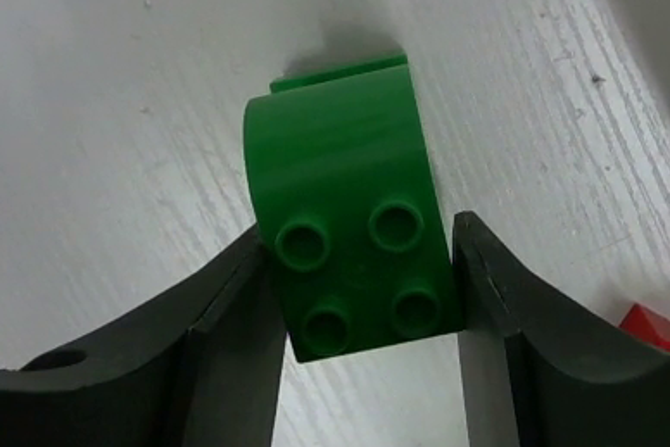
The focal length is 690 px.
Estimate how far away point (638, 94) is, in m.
0.161
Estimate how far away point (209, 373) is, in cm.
7.9
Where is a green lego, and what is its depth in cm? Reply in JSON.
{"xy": [342, 190], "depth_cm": 11.8}
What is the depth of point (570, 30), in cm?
15.8
